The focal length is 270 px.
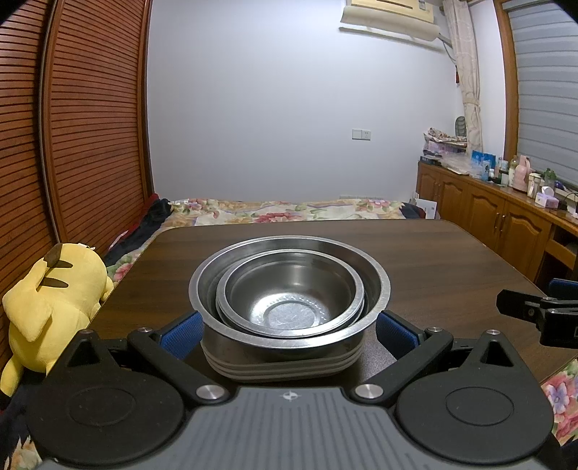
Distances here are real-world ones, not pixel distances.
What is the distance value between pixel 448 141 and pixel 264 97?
1.579 m

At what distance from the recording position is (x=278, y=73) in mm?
1853

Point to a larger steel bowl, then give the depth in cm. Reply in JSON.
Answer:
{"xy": [372, 285], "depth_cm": 23.9}

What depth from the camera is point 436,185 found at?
196.6 centimetres

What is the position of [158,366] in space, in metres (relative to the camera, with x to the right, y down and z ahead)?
(-0.041, 0.035, 0.070)

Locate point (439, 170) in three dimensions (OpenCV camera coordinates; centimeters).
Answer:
(120.2, -66.2, 190.1)

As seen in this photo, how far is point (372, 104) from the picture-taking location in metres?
2.001

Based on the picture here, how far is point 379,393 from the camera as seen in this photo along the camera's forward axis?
2.36 inches

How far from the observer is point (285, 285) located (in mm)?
291

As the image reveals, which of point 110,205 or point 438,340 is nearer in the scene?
point 438,340

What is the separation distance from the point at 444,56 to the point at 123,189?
2.828 m

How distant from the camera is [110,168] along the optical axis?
3.016 feet

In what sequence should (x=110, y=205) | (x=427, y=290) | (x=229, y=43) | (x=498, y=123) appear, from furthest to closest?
(x=229, y=43), (x=498, y=123), (x=110, y=205), (x=427, y=290)

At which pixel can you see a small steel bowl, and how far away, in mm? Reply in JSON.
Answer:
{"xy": [289, 296], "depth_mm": 287}

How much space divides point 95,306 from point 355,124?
7.265 ft

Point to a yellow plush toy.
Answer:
(51, 303)

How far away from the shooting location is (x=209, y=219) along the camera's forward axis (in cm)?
134.2

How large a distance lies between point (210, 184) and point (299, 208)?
1086 millimetres

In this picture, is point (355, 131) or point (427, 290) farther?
point (355, 131)

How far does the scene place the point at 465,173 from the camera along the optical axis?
1632 mm
